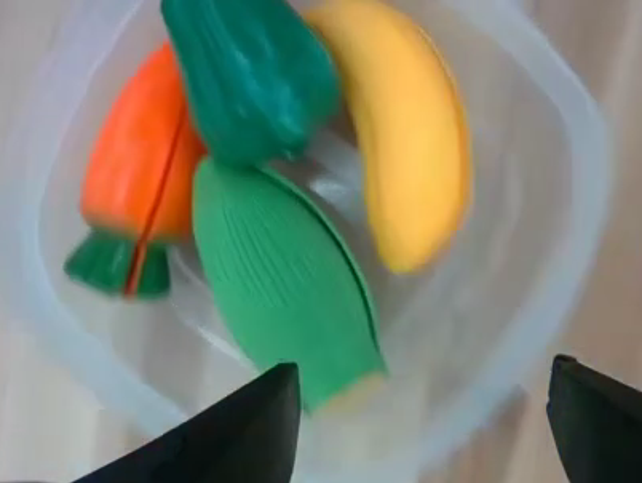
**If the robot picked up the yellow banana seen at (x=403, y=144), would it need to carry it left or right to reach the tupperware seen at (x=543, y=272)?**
right

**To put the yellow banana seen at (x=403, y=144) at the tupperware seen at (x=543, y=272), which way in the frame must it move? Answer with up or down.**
down

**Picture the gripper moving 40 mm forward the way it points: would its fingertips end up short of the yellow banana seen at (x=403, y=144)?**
Yes.

